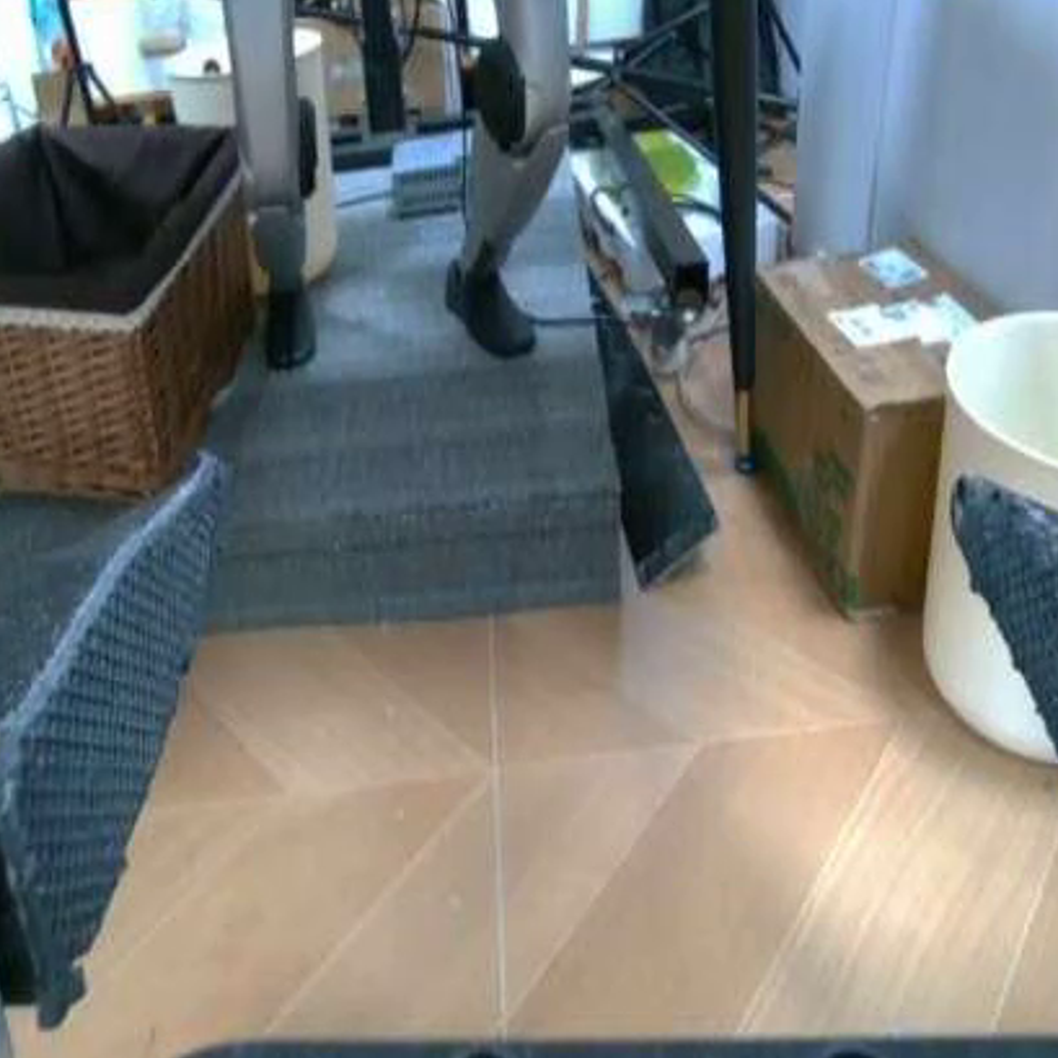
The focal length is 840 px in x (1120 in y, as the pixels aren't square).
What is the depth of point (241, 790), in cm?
84.5
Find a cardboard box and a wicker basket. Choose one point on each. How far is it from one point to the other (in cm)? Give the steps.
Cardboard box: at (854, 410), depth ≈ 85.0 cm
Wicker basket: at (68, 291), depth ≈ 91.3 cm
Difference in the image plane ≈ 83.6 cm
Depth difference = 91.3 - 85.0 = 6.3 cm
Total distance = sqrt(difference in the image plane^2 + depth difference^2) = sqrt(83.6^2 + 6.3^2) = 83.8 cm
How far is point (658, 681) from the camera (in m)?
0.891
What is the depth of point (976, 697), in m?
0.772
